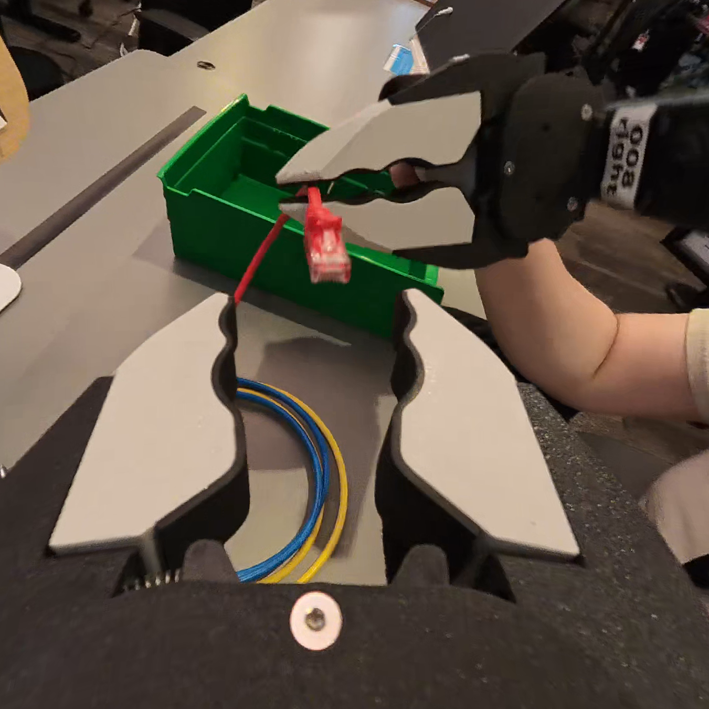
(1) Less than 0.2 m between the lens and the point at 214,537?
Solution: Yes
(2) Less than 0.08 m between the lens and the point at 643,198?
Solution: No
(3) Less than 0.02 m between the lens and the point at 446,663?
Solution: No
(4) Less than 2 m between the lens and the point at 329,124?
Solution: Yes
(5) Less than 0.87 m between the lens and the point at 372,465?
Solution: Yes
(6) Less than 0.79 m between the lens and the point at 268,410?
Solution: Yes
